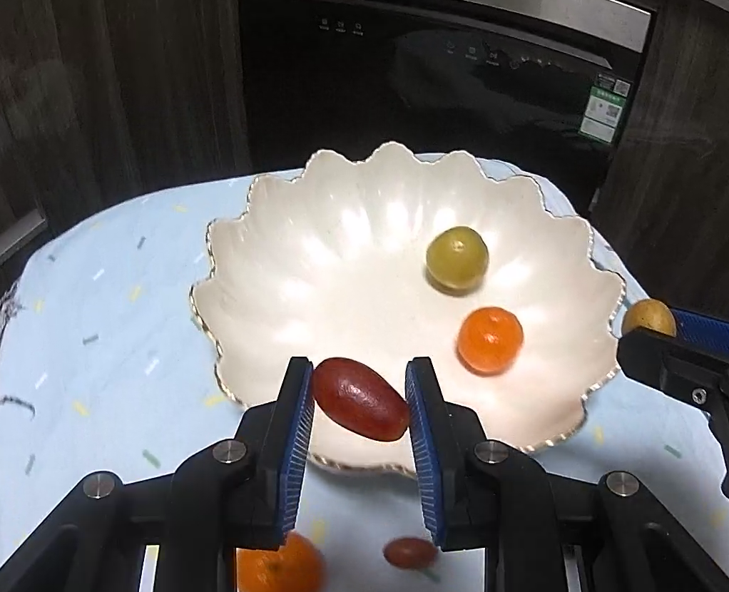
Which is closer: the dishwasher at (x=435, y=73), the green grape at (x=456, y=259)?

the green grape

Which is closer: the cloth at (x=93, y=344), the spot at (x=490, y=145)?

the cloth at (x=93, y=344)

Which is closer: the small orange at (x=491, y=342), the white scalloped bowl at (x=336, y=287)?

the small orange

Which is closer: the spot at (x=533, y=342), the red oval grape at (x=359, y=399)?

the red oval grape at (x=359, y=399)

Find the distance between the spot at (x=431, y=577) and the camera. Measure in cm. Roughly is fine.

20 cm

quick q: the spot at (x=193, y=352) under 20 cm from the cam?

nope

